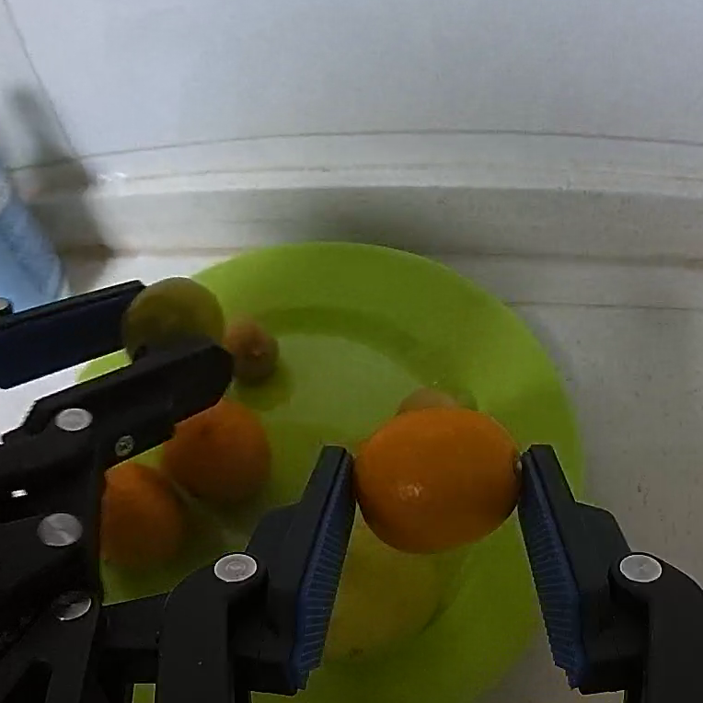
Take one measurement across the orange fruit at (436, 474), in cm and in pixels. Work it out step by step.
Actual span ≈ 3.0 cm
Edge pixels: (427, 408), (447, 549)
Span in the image = √((447 − 427)² + (549 − 408)²) = 142 px
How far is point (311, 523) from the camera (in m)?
0.091
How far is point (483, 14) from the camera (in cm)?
20.2
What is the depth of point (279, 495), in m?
0.204
